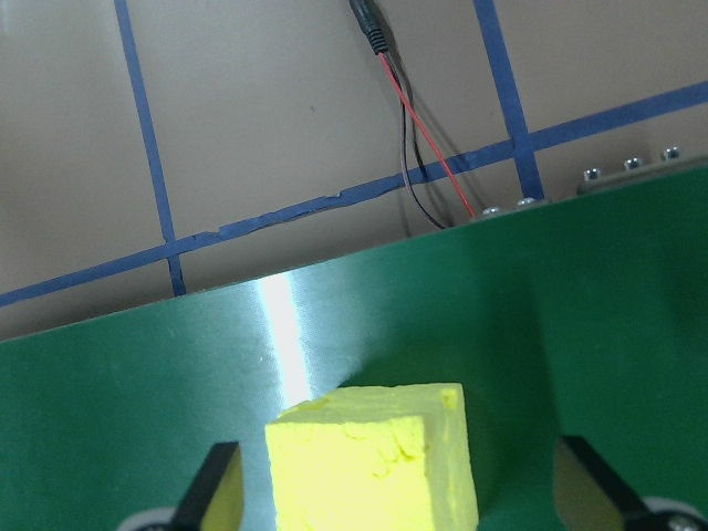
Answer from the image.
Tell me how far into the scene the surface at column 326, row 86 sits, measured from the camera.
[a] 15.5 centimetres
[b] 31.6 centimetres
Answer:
b
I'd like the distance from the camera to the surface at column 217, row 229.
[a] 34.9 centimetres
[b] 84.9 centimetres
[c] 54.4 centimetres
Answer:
a
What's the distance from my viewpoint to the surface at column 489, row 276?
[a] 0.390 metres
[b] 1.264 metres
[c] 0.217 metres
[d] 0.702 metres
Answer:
c
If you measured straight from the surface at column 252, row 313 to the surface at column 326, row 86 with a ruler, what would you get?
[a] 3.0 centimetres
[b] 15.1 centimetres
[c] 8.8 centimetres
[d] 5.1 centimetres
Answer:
b
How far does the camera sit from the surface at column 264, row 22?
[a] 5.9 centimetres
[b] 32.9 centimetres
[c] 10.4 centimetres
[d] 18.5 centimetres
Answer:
b
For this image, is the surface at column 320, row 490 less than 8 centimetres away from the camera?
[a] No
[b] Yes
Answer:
a
